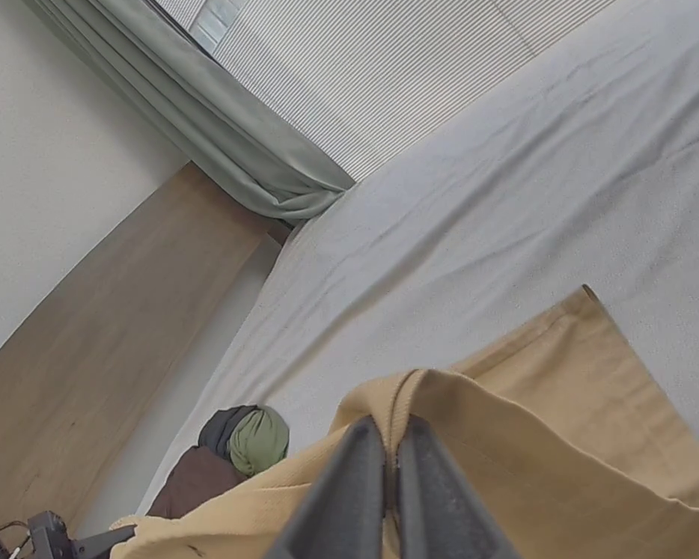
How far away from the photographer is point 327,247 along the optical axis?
1033mm

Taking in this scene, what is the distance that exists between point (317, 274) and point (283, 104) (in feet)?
2.367

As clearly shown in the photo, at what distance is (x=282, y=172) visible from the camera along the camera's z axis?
131.7cm

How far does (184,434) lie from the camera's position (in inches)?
35.28

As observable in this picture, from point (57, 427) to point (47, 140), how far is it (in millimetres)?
896

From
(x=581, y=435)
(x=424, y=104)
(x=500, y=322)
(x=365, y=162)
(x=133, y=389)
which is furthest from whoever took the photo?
(x=365, y=162)

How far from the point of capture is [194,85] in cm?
113.9

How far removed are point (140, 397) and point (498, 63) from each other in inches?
54.36

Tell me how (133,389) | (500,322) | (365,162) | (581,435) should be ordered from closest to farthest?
(581,435) → (500,322) → (133,389) → (365,162)

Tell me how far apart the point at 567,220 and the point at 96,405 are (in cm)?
109.6

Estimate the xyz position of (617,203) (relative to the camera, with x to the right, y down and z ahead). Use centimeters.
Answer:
(28.1, -7.2, 34.5)

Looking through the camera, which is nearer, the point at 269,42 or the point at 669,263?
the point at 669,263

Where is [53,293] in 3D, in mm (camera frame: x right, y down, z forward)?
(-799, 64, 924)

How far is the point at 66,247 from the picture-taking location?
3.376 feet

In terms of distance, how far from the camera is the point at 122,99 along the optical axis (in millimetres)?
1278

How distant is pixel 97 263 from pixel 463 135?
1.060 meters

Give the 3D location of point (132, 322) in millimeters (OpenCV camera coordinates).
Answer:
(-612, 134, 1038)

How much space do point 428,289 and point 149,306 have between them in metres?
0.887

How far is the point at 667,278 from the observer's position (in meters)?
0.257

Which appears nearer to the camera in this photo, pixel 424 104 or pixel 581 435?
pixel 581 435

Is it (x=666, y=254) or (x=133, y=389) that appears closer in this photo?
(x=666, y=254)

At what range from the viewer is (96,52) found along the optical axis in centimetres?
111.5

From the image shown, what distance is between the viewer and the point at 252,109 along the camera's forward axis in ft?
3.958
